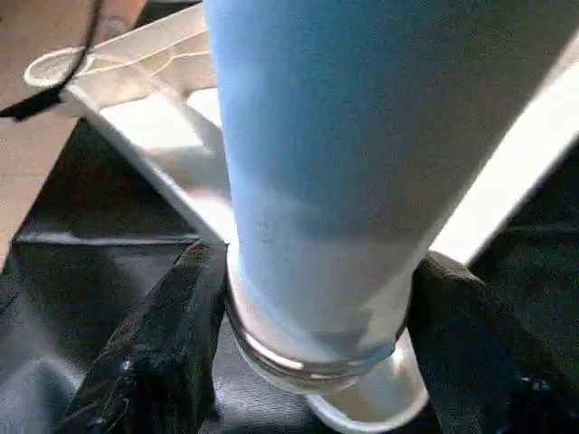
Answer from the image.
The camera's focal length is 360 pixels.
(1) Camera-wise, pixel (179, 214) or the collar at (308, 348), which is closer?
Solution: collar at (308, 348)
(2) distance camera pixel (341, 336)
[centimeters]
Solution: 8.5
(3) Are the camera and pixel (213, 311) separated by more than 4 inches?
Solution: no
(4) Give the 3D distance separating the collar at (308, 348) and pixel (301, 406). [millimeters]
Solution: 110
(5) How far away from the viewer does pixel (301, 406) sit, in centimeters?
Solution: 17.7
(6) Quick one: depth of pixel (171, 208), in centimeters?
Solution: 25.8
